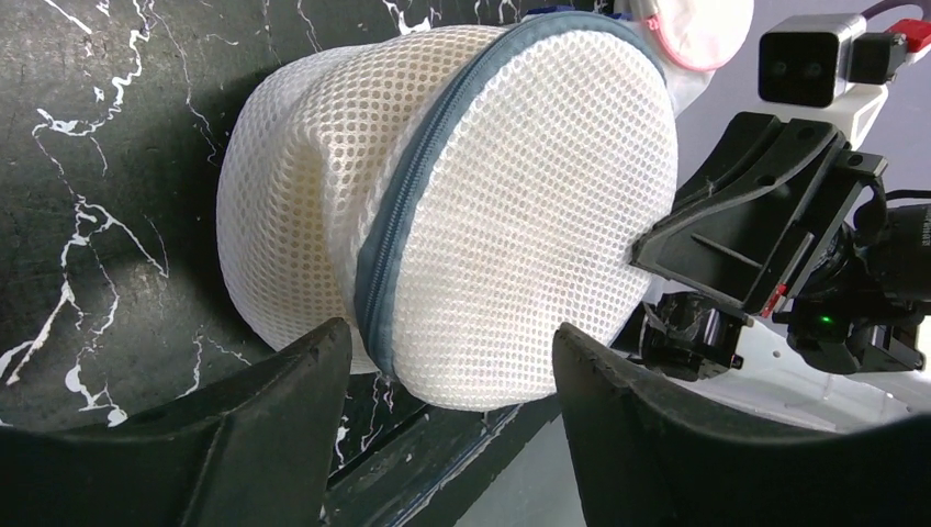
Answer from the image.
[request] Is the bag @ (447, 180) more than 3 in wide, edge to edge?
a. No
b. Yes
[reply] b
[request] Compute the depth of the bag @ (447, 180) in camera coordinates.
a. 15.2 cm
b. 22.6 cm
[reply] a
